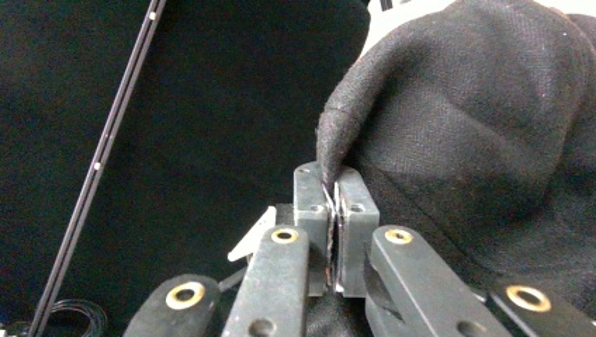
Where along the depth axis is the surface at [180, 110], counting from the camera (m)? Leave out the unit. 1.088
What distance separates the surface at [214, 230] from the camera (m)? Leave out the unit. 1.271
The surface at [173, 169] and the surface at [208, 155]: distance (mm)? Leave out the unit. 137
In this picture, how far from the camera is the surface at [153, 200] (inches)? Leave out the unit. 44.9
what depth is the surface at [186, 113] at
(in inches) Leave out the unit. 43.2
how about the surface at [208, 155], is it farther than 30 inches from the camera Yes.
